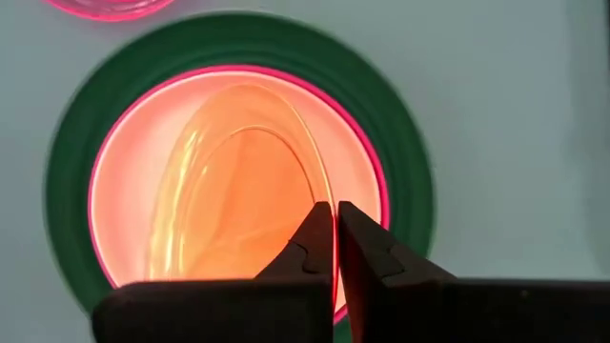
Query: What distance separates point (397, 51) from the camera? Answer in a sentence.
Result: Point (397, 51) appears at a camera distance of 22.3 centimetres.
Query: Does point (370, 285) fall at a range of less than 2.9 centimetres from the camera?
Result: no
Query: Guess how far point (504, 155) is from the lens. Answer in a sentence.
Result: The picture puts point (504, 155) at a depth of 23.2 centimetres.
